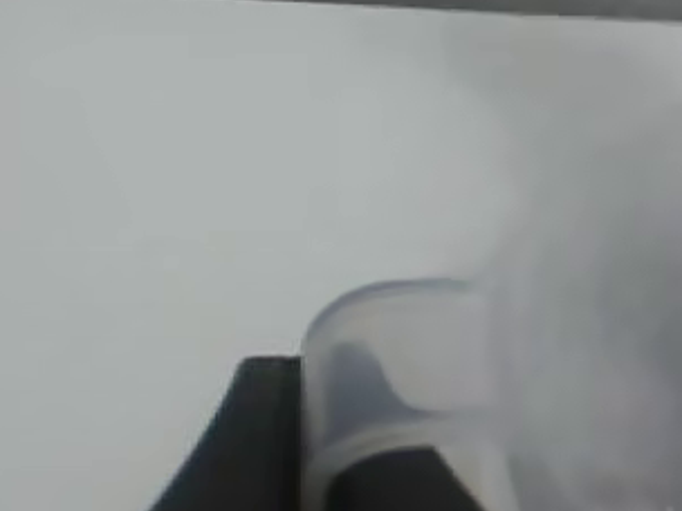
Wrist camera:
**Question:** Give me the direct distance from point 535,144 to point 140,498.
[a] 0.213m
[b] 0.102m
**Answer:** a

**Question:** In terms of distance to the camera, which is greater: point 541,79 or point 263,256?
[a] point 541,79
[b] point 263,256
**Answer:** a

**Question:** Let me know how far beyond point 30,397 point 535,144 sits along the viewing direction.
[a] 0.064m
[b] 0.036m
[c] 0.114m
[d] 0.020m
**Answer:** c

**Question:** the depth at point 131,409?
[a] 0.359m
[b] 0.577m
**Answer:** a

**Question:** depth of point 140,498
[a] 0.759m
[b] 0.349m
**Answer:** b

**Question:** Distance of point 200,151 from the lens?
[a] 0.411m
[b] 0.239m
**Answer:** a

